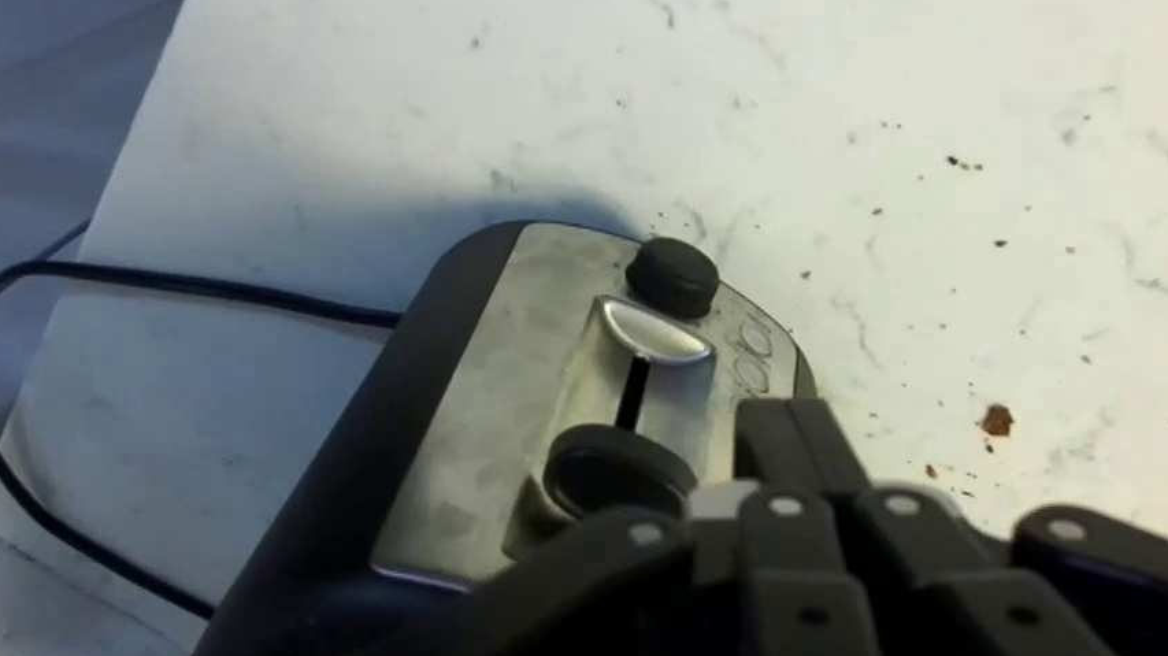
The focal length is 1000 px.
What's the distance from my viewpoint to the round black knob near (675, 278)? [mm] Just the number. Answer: 304
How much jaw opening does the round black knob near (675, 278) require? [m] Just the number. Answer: 0.027
